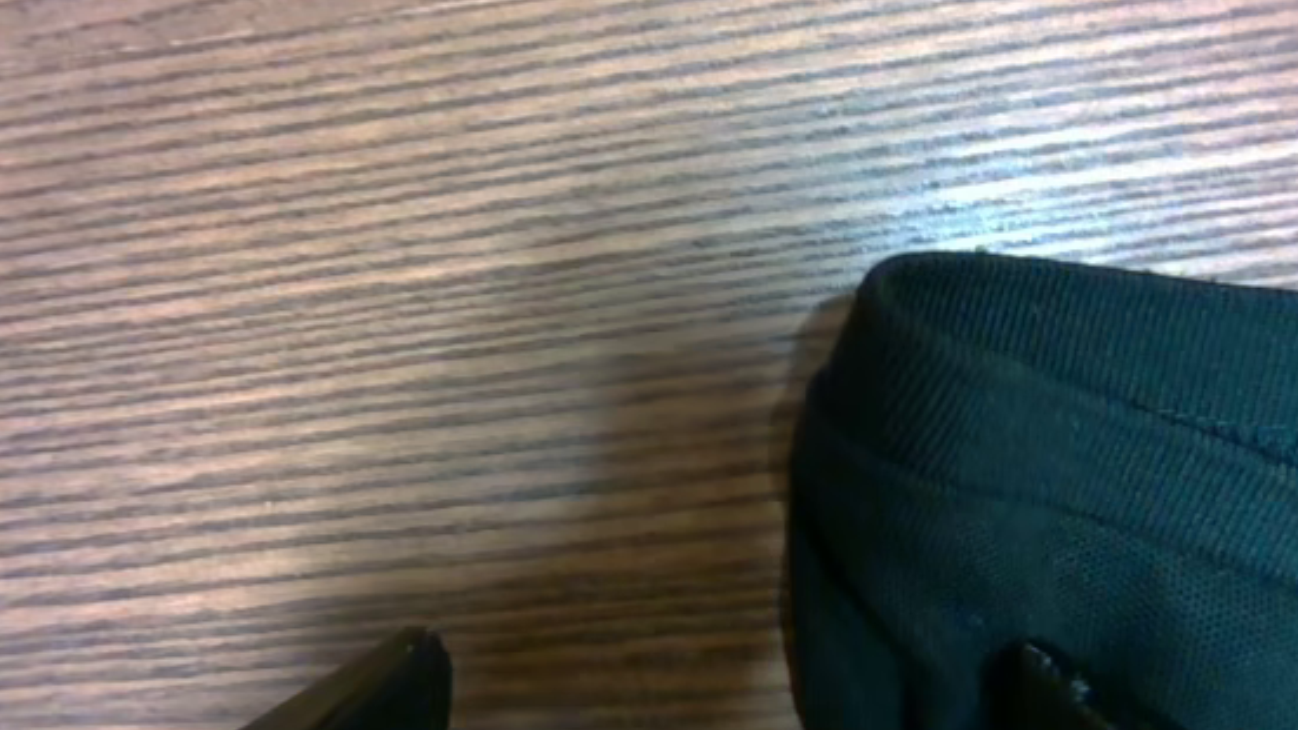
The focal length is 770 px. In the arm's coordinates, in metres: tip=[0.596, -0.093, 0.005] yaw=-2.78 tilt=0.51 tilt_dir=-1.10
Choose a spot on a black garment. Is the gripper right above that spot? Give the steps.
Black garment: pixel (1136, 467)
Where the gripper would land: (730, 656)
Error right in the picture ≈ 0.047 m
Error up in the picture ≈ 0.026 m
Picture right, in the arm's axes = (cos(yaw), sin(yaw)) = (cos(-2.78), sin(-2.78)) = (-0.935, -0.354)
Picture up, in the arm's axes = (-sin(yaw), cos(yaw)) = (0.354, -0.935)
Move = error right × picture right + error up × picture up = 0.047 × (-0.935, -0.354) + 0.026 × (0.354, -0.935) = (-0.035, -0.041) m
Goal = tip + move = (0.596, -0.093) + (-0.035, -0.041) = (0.561, -0.134) m
Length of the move = √((-0.035)² + (-0.041)²) = 0.054 m
Lined up (within 0.02 m)? 0.054 ≥ 0.02, so no
